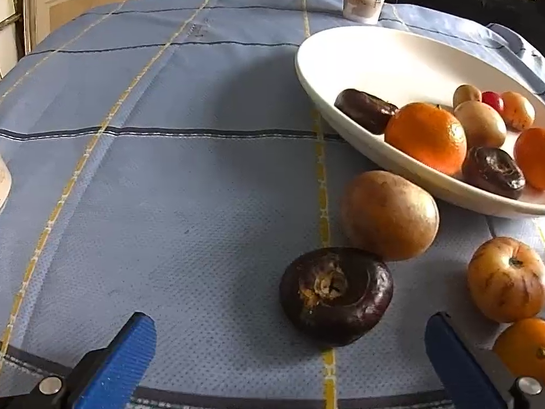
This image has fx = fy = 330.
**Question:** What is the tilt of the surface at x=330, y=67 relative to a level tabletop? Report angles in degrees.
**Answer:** 41°

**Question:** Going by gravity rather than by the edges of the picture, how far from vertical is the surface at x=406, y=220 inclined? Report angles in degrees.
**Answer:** 50°

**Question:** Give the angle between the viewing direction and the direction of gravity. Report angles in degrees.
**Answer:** 41°

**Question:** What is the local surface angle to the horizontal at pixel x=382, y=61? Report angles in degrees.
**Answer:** 30°

